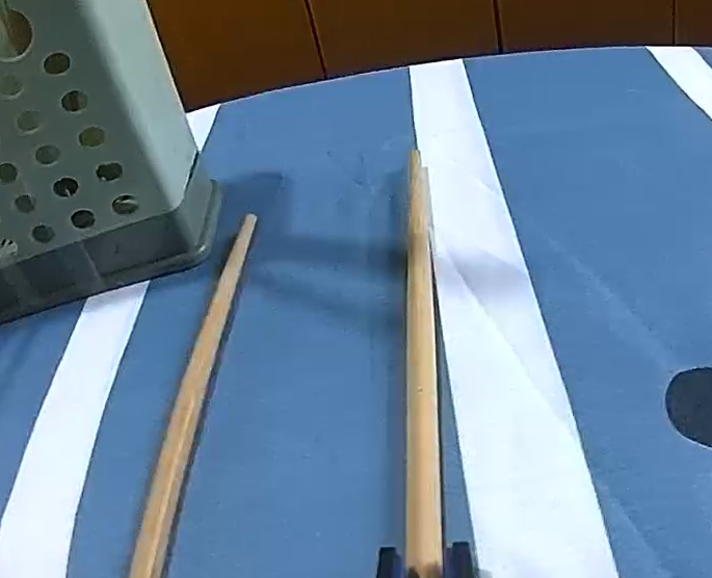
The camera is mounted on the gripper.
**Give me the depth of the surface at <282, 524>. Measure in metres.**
0.139

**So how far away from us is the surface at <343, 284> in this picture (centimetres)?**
19.9

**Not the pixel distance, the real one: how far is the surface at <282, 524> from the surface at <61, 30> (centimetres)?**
15.3

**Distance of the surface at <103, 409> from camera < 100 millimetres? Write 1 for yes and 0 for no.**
0

